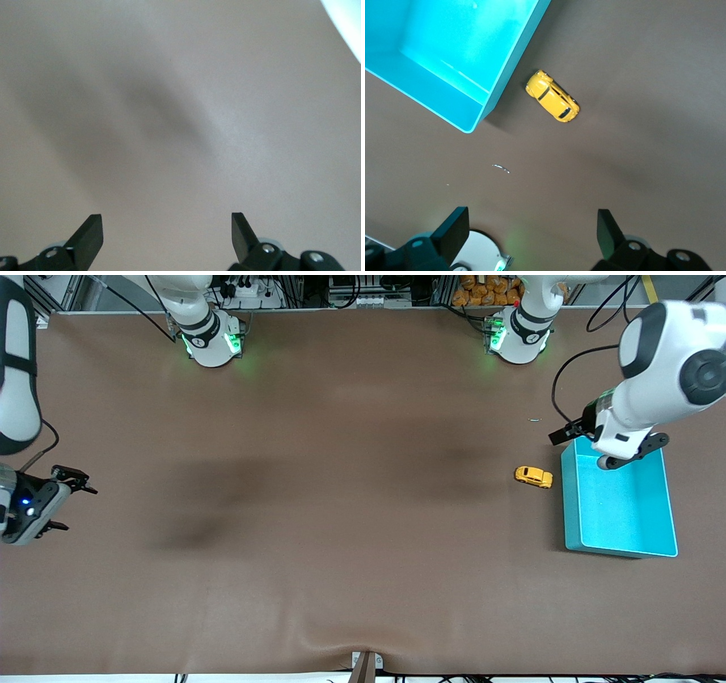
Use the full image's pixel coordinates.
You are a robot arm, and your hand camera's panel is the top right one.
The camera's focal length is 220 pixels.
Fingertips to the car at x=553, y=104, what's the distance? 251mm.
